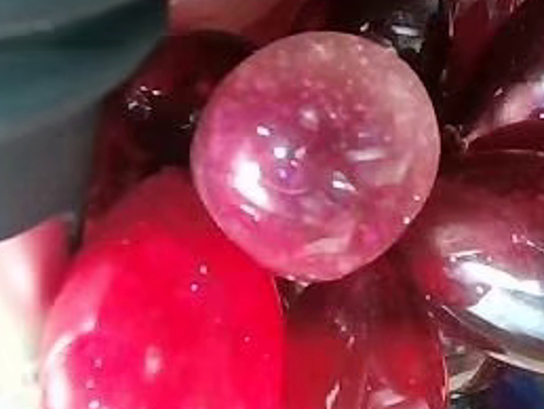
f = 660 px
Say the depth of the spot at pixel (211, 386).
A. 7.1cm
B. 4.1cm
A. 7.1cm
Work out how far the spot at pixel (235, 407) is from the camera's viewpoint.
A. 12.7cm
B. 7.3cm
C. 4.2cm
B. 7.3cm
The spot at pixel (245, 121) is how far from the camera?
A. 7.0cm
B. 11.7cm
A. 7.0cm
How much distance separates the camera from the spot at pixel (256, 125)?
A. 6.9cm
B. 3.6cm
C. 13.4cm
D. 26.1cm
A. 6.9cm
In this picture, how far from the camera is the spot at pixel (397, 405)?
A. 7.6cm
B. 0.8cm
C. 1.8cm
D. 3.7cm
A. 7.6cm
If I'm looking through this camera, how far away is the spot at pixel (258, 388)?
A. 3.6cm
B. 15.4cm
C. 31.8cm
D. 7.4cm
D. 7.4cm
In this picture, how far from the camera is the spot at pixel (304, 159)?
A. 6.8cm
B. 4.4cm
C. 10.4cm
A. 6.8cm
